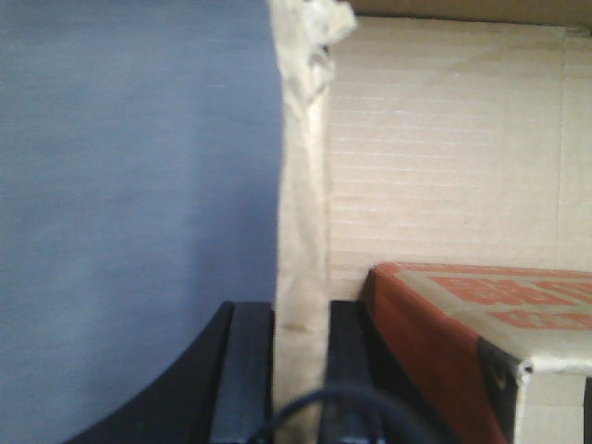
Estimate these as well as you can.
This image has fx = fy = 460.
At what distance from the camera does the point at x=122, y=228 appear? I need it in inches. Answer in JSON.
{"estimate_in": 20.0}
Next: the point at x=104, y=390 or the point at x=469, y=302, which is closer to the camera? Answer in JSON.
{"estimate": "point at x=469, y=302"}
How far is the point at x=368, y=257 from where the picture was taken? I need it in inches. Answer in JSON.
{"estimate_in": 10.5}
What is the distance between the camera and the point at x=400, y=187? I need it in inches. Answer in JSON.
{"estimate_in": 10.5}
Could you estimate how far the point at x=418, y=66 is from the camera? I need it in inches. Answer in JSON.
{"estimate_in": 10.6}
What is the distance between the camera and the point at x=373, y=27? I need it in inches. Answer in JSON.
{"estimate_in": 10.6}
Distance between the point at x=469, y=302 and the point at x=400, y=187 please
I need it in inches. Answer in JSON.
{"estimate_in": 4.4}
